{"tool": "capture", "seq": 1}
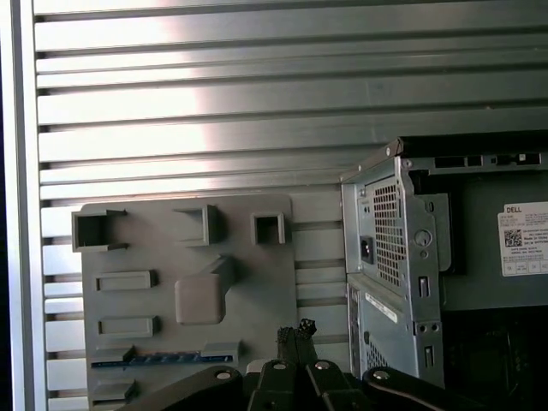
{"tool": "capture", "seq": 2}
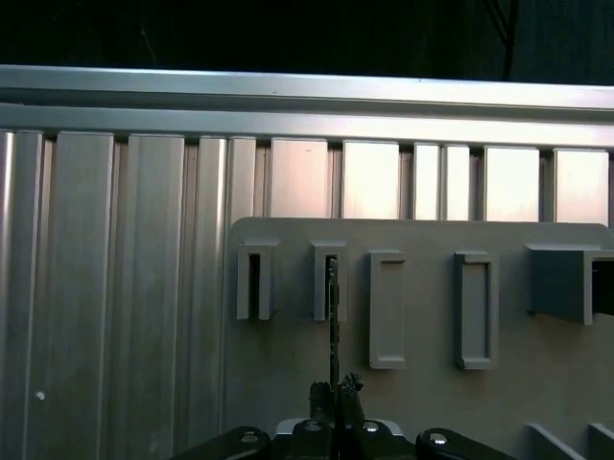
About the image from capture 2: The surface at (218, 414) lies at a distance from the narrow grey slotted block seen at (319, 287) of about nine centimetres.
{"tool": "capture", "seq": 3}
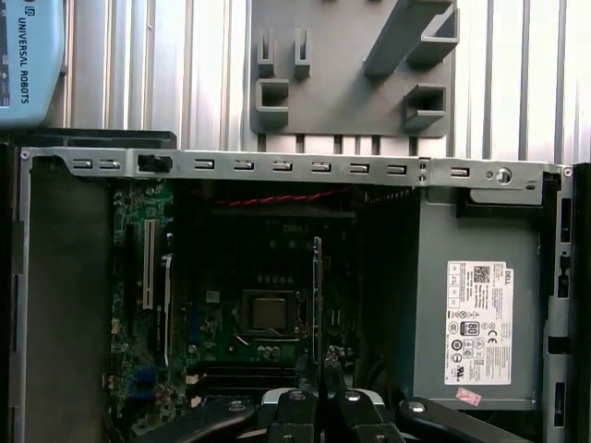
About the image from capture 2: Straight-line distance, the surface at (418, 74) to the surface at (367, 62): fourteen centimetres.
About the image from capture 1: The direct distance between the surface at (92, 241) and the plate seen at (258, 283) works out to seventeen centimetres.
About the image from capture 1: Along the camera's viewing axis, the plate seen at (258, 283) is thirty-five centimetres out.
